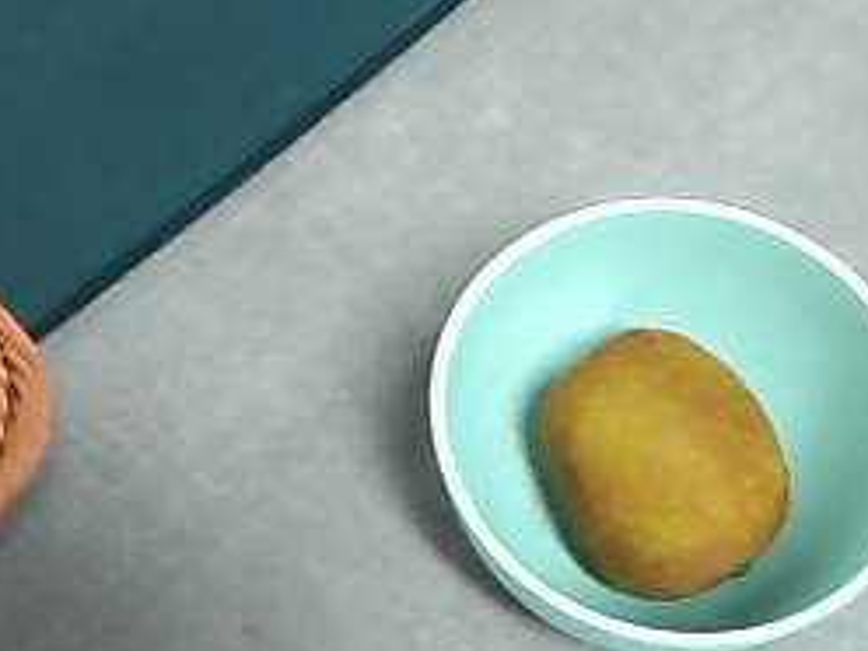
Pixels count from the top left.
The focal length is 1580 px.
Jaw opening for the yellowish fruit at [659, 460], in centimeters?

5.7 centimeters.

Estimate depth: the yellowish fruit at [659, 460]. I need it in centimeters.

38.8 centimeters.

